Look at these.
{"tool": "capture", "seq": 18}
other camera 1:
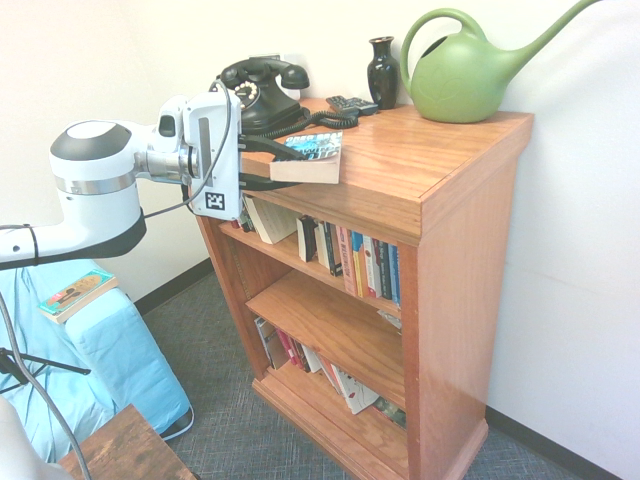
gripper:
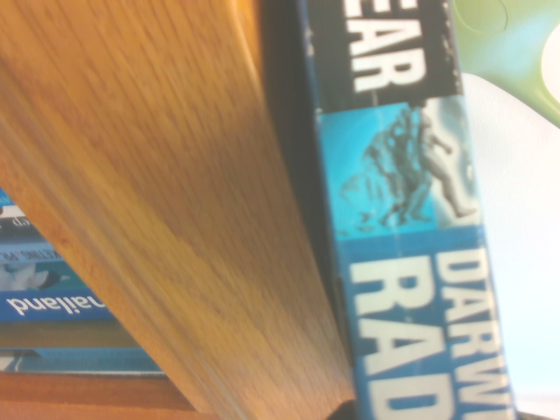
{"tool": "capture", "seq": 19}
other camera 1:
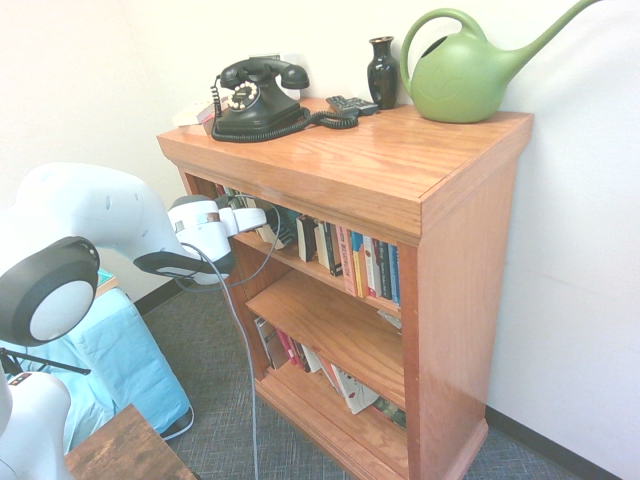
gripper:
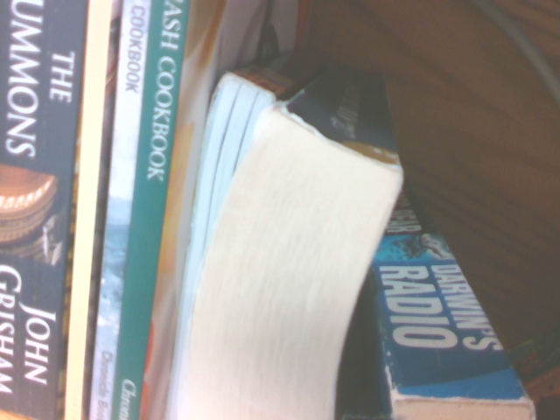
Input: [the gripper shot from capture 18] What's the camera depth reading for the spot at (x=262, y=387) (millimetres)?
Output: 220
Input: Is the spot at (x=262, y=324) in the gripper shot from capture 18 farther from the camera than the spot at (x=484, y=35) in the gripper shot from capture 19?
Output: no
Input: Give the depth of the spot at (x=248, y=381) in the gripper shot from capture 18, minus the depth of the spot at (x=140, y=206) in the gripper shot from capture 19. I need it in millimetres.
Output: 77
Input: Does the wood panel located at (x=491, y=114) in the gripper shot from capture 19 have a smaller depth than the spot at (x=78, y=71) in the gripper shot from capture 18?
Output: no
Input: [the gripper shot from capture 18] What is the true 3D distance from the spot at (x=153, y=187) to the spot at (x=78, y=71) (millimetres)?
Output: 35
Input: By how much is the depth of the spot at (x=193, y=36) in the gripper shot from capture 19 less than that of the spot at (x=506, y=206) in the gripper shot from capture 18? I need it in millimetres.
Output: 441
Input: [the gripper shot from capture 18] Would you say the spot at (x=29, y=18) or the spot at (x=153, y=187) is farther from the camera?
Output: spot at (x=153, y=187)
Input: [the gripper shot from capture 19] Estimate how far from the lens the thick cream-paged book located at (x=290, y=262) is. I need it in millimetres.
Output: 117
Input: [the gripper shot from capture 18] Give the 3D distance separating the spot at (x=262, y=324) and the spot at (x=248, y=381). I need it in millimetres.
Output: 49
